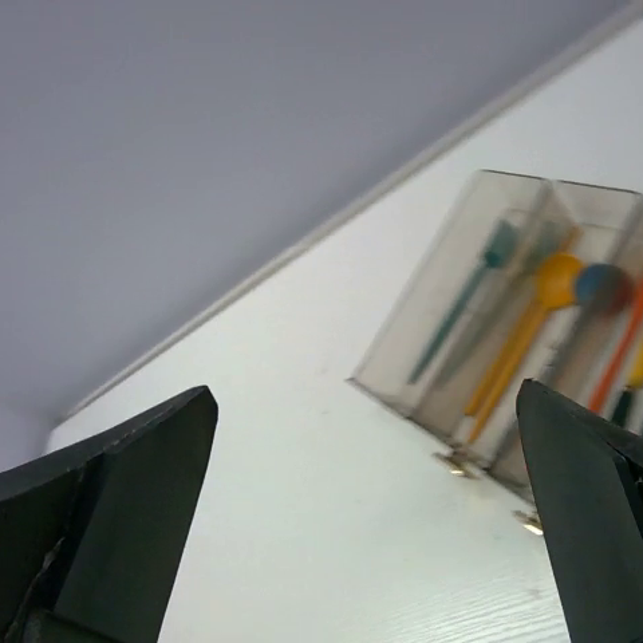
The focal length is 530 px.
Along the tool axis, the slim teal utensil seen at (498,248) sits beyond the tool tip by 28.9 cm.
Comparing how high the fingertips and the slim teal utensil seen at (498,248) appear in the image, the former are lower.
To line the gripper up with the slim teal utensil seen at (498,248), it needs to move 11.3 cm right.
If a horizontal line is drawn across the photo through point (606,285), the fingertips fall below it.
